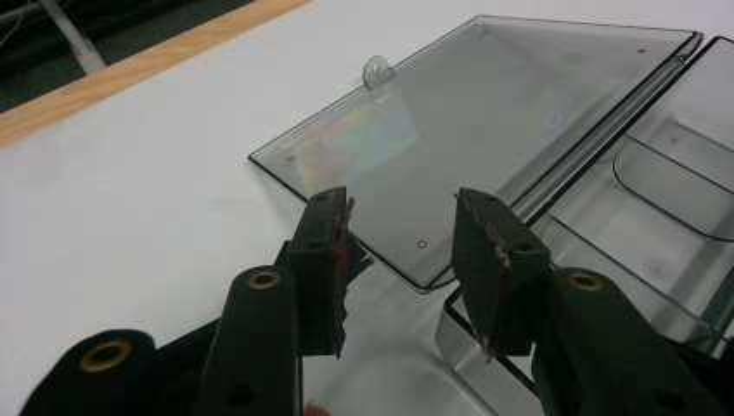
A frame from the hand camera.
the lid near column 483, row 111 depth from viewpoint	20.8 cm
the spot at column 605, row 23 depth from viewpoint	25.2 cm
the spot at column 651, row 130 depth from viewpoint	19.6 cm
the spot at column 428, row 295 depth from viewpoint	15.2 cm
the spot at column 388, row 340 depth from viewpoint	14.3 cm
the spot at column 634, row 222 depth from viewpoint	16.5 cm
